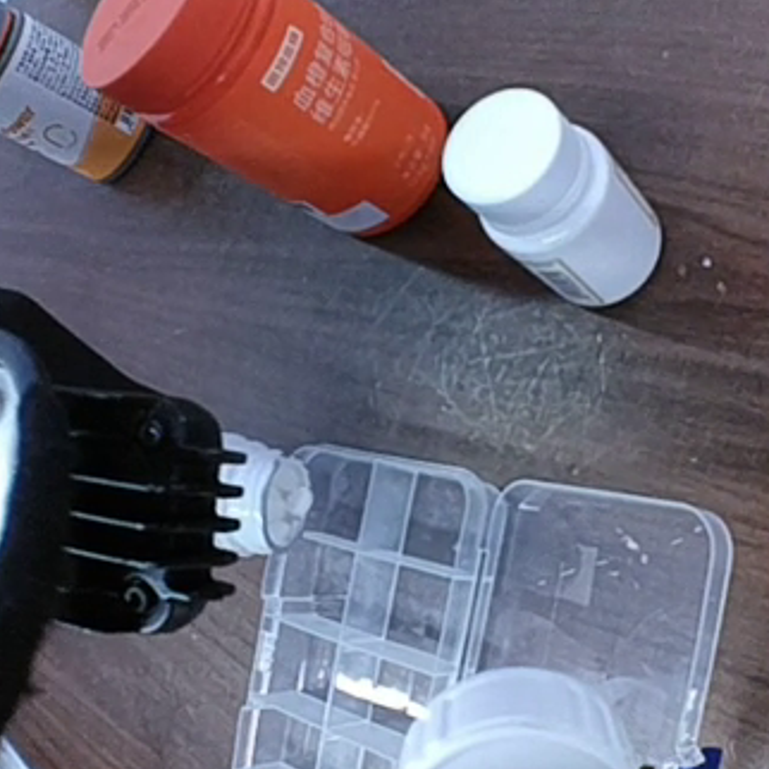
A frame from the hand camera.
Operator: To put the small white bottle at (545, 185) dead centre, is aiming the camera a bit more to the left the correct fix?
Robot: no
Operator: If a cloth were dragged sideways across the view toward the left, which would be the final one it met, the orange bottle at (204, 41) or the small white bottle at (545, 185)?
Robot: the orange bottle
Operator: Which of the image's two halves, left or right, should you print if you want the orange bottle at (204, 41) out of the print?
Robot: right
